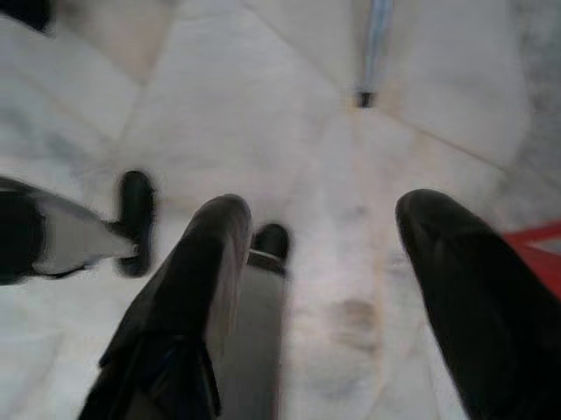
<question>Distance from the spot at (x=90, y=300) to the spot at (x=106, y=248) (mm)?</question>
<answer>about 273 millimeters</answer>
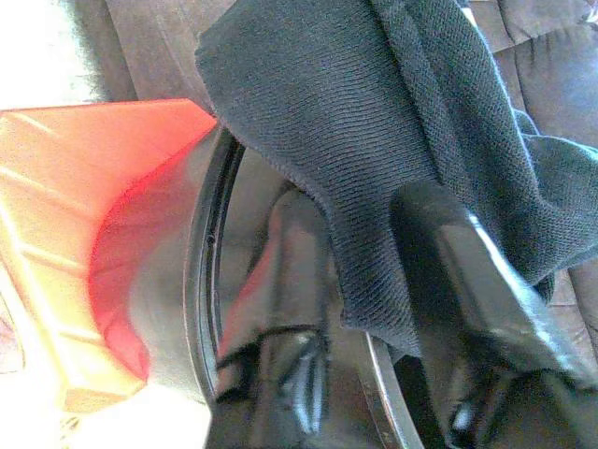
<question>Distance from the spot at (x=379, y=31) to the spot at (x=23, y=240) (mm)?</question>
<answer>about 287 millimeters</answer>
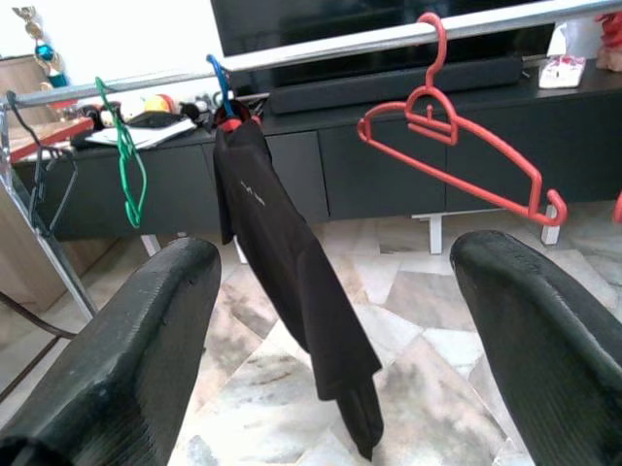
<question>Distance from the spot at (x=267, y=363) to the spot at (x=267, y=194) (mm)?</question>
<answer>about 744 millimeters</answer>
